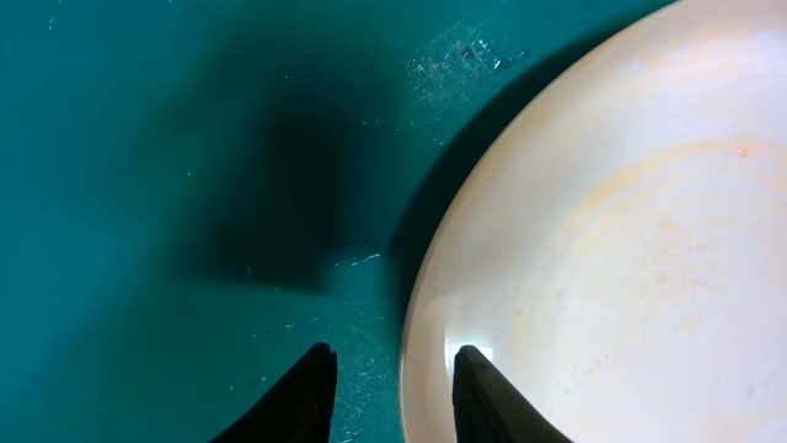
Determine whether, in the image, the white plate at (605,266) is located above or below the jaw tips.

In the image, the white plate at (605,266) is above the jaw tips.

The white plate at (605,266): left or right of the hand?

Relative to the end effector, the white plate at (605,266) falls on the right.

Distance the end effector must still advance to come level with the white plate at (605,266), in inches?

Only counting the approach direction, the white plate at (605,266) is forward of the fingertip plane by 1.2 inches.

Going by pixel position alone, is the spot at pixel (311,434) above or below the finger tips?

In the photo, the spot at pixel (311,434) is below the finger tips.

